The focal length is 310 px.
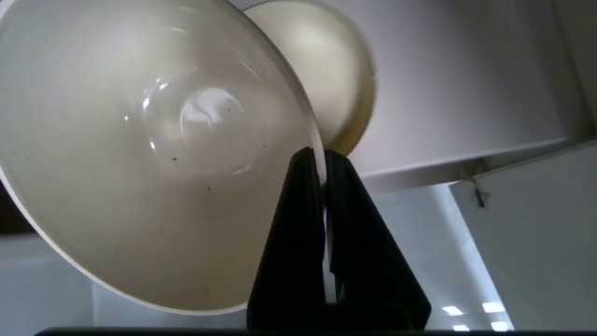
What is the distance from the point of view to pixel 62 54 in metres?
0.165

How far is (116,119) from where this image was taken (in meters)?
0.192

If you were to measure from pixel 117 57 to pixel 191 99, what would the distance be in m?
0.047

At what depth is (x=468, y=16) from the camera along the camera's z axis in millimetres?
225

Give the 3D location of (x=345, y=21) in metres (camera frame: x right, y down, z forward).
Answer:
(0.039, -0.119, 0.248)

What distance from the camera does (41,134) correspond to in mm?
171

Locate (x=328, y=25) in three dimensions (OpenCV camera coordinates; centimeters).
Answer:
(2.5, -11.6, 25.0)

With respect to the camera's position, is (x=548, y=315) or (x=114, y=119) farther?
(x=548, y=315)

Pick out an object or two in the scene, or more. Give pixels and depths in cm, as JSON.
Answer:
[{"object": "bowl", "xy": [159, 139], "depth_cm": 20.1}]

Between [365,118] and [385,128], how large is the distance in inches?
0.70

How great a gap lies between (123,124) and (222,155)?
0.216ft

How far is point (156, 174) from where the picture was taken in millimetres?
202

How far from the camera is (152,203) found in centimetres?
19.9

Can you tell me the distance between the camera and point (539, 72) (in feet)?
0.671

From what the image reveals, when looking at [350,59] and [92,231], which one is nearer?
[92,231]

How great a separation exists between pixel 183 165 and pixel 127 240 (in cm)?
5.6

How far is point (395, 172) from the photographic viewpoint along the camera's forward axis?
22.3 centimetres

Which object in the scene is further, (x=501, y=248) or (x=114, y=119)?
(x=501, y=248)
